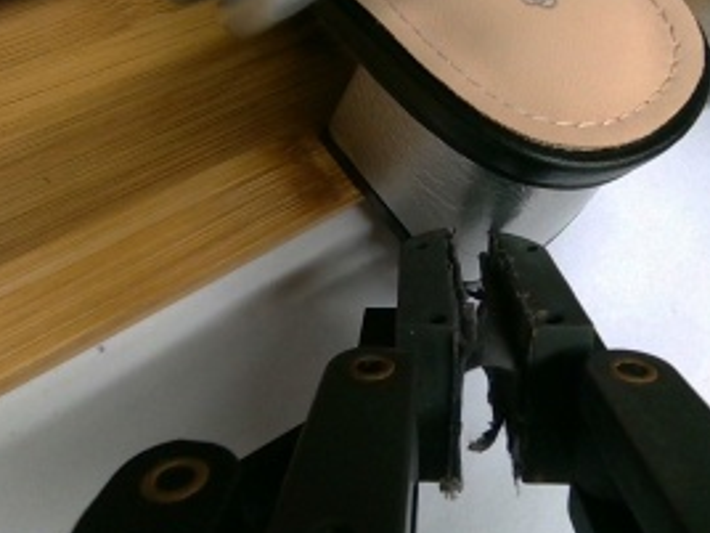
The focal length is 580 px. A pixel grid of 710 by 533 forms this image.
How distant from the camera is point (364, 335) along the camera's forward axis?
87 millimetres

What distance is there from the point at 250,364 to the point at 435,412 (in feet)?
0.196

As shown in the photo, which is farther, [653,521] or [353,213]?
[353,213]

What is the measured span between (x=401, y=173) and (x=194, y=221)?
1.99 inches

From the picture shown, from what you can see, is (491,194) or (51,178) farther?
(51,178)

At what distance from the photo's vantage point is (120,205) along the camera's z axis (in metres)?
0.129

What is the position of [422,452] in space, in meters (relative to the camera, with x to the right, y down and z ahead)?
(0.009, 0.025, 0.077)

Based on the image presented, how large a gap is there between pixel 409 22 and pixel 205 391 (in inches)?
3.37

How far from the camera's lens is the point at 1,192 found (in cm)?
12.8

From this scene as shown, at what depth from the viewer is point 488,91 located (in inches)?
2.72

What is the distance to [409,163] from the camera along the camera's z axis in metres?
0.091

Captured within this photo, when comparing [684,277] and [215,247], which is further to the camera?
[684,277]

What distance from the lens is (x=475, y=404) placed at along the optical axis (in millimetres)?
116

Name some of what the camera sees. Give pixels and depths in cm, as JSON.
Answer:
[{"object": "tan insole", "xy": [523, 54], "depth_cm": 7.1}]

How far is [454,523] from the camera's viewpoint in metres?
0.122

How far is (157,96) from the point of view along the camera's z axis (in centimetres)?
13.8

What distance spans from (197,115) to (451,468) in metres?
0.100

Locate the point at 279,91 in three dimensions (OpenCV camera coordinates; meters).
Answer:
(-0.018, -0.043, 0.142)
